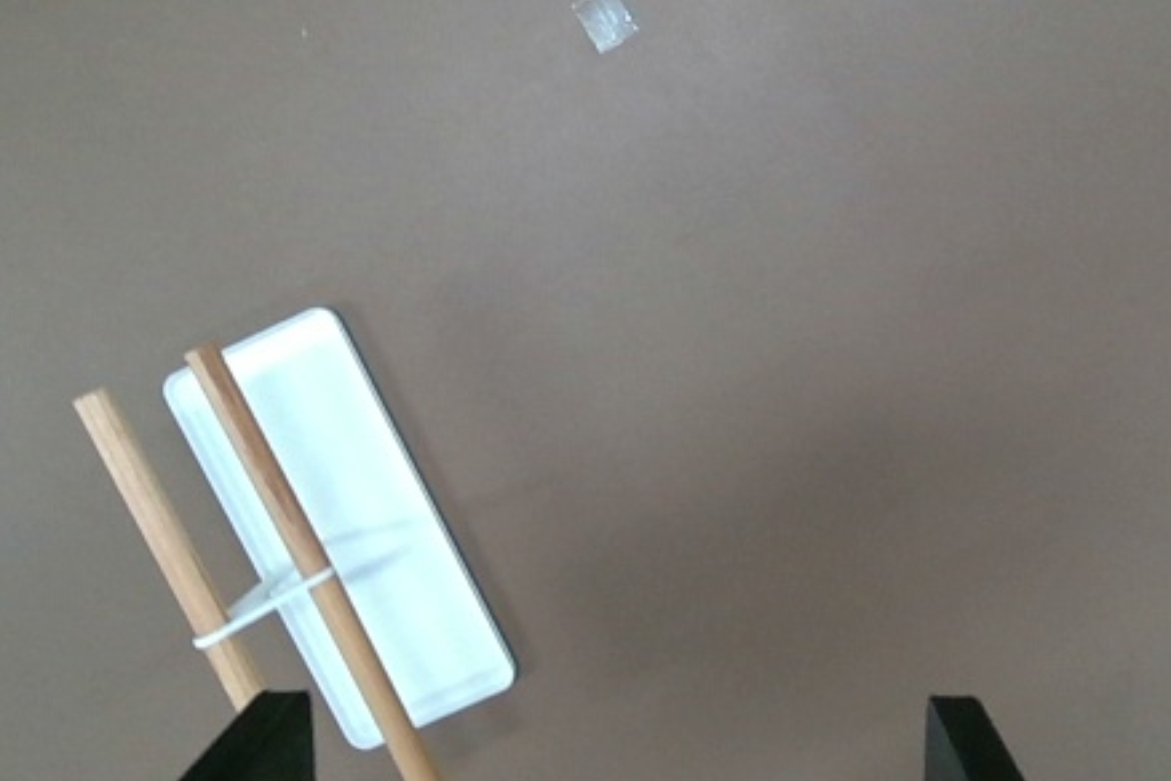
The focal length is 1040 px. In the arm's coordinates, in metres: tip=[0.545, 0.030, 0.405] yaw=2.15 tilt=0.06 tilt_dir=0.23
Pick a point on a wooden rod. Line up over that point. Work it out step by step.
Wooden rod: at (132, 472)
Going straight down, the gripper lands at: (687, 327)
Offset right in the image: about -0.241 m
Offset up in the image: about -0.040 m
Image right, in the arm's axes = (cos(yaw), sin(yaw)) = (cos(2.15), sin(2.15)) = (-0.547, 0.837)
Image up, in the arm's axes = (-sin(yaw), cos(yaw)) = (-0.837, -0.547)
Move = offset right * image right + offset up * image up = -0.241 * (-0.547, 0.837) + (-0.040) * (-0.837, -0.547) = (0.165, -0.180) m
Target = tip + move = (0.545, 0.030) + (0.165, -0.180) = (0.710, -0.150) m
Distance to move = sqrt(0.165^2 + (-0.180)^2) = 0.244 m
Lined up before moving (within 0.02 m)? 0.244 >= 0.02, so no
